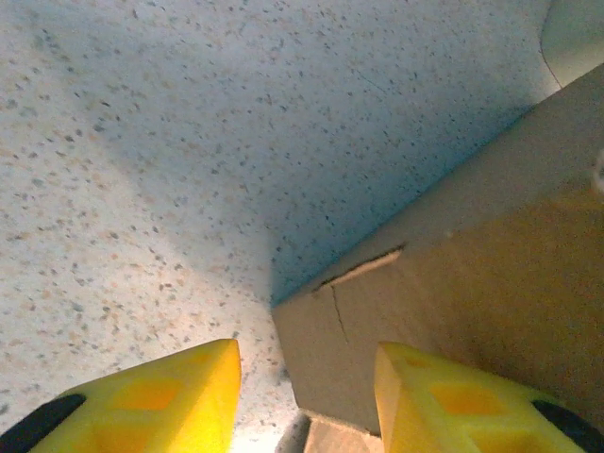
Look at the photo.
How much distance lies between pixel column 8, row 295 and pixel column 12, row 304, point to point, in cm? 0.4
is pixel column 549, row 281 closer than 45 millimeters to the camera No.
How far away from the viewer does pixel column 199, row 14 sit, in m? 0.185
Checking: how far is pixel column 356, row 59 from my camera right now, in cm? 23.7
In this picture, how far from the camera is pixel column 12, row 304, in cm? 13.8
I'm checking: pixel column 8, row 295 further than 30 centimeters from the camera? No.
